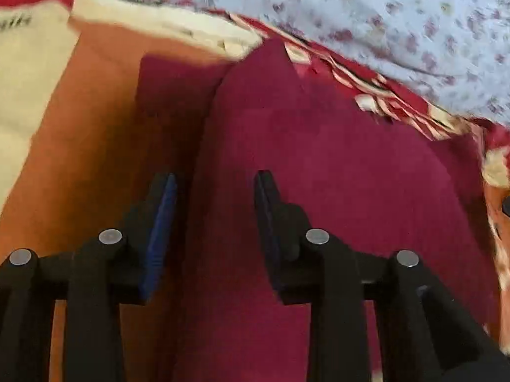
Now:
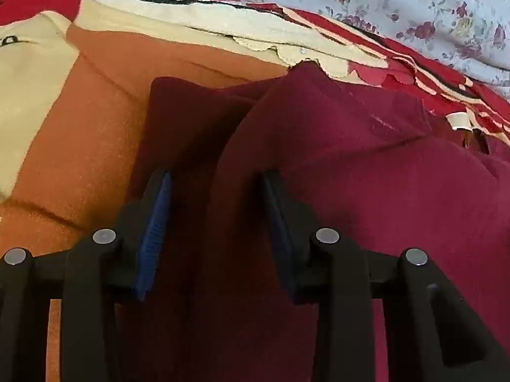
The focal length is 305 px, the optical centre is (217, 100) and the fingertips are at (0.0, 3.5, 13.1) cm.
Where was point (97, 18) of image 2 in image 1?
[90, 10]
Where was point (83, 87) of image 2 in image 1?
[83, 68]
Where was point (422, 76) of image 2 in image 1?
[339, 71]
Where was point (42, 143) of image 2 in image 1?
[49, 113]
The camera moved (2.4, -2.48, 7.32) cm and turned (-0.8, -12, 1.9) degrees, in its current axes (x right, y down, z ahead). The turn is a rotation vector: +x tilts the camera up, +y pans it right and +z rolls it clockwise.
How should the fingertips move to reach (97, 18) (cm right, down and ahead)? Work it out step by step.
Match in image 1: (90, 10)
Lens distortion: too large to triangulate
Estimated depth ≈ 21.9 cm
Right of the camera ≈ -9.4 cm
Down from the camera ≈ -6.5 cm
Offset = (right, down, depth) - fingertips = (-9.4, -6.5, 21.9) - (0.0, 3.5, 13.1) = (-9.4, -10.0, 8.8) cm
Between the fingers? no
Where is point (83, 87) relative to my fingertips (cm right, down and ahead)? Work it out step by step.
Match in image 1: (83, 68)
Lens distortion: noticeable, but triangulation still works here
Without the rotation = (83, 68) rotated by (0.8, 12, -1.9) degrees = (153, 69)
Disparity in x = 153 - 83 = 70 px
Pixels from centre = 153 - 217 = -64 px
Depth = (focal length · move right - pixels from centre · move ahead) / disparity = (305 · 2.4 - (-64) · 7.32) / 70 = (732 - (-468.48)) / 70 = 1200.48 / 70 = 17.1 cm
Right of the camera ≈ -8.0 cm
Down from the camera ≈ -0.8 cm
Offset = (right, down, depth) - fingertips = (-8.0, -0.8, 17.1) - (0.0, 3.5, 13.1) = (-8.0, -4.3, 4.0) cm
Between the fingers? no
